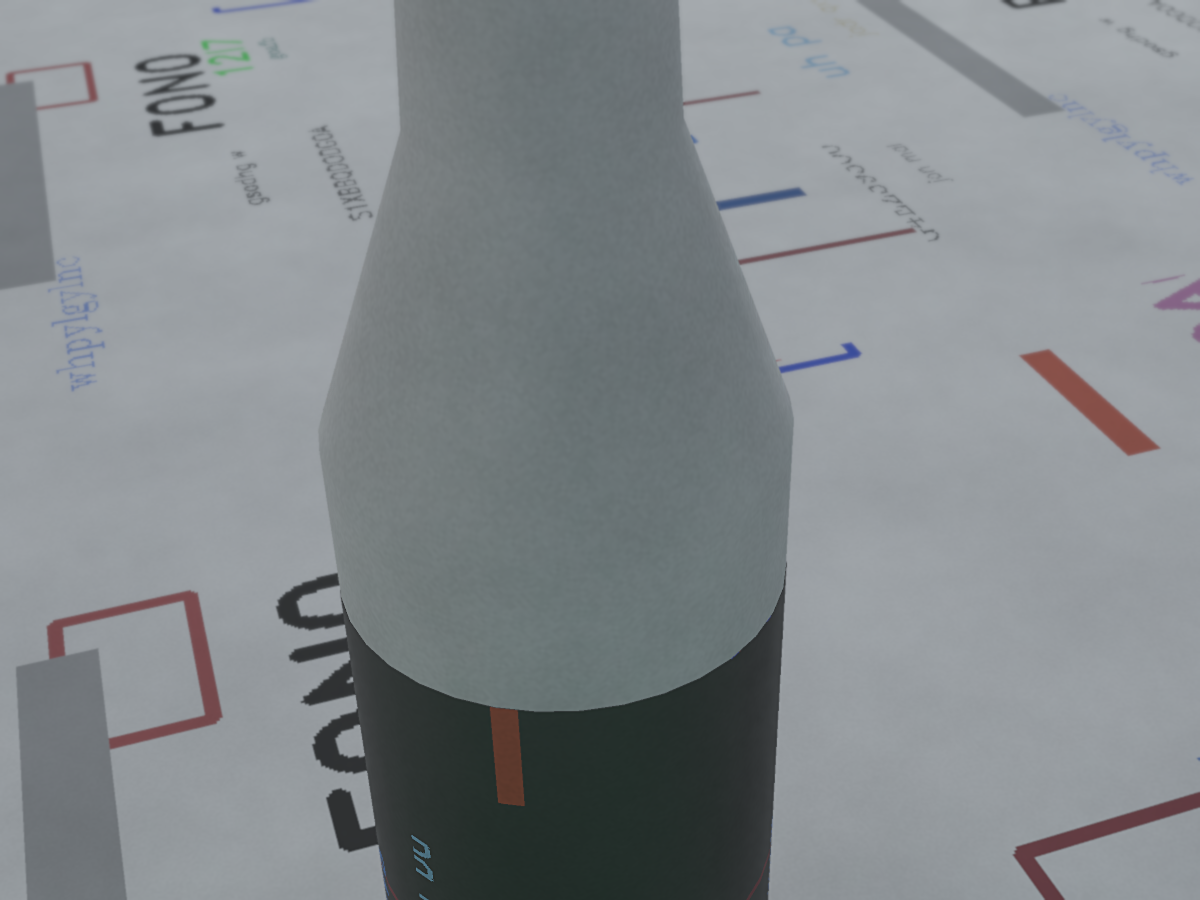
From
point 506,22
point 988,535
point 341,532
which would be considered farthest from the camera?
point 988,535

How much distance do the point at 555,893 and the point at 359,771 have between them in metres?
0.139

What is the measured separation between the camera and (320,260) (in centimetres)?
53.3

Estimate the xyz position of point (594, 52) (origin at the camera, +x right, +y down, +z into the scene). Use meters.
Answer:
(-0.001, -0.040, 0.159)

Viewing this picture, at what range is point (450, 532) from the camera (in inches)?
6.98

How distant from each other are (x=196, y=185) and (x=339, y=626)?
264 millimetres

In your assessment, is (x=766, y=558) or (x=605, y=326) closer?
(x=605, y=326)

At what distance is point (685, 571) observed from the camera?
182mm

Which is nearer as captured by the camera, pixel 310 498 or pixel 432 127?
pixel 432 127

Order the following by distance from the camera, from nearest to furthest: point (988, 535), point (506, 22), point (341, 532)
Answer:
point (506, 22) < point (341, 532) < point (988, 535)

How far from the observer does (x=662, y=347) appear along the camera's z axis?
0.173 metres

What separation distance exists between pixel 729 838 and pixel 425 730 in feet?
0.153

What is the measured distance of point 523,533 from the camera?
0.175m

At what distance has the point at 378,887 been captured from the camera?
1.026ft

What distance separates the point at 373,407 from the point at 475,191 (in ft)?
0.097

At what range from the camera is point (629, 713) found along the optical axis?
0.625 ft

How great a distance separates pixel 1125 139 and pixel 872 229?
0.127 m

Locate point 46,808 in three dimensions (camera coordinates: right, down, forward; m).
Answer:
(-0.116, 0.075, 0.332)

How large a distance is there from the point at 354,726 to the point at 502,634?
17.7 cm

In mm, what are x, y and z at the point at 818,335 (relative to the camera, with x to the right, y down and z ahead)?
(67, -35, 484)

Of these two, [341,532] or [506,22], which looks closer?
[506,22]

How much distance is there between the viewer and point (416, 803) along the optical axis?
20.8 centimetres

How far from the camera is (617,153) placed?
16.6 cm
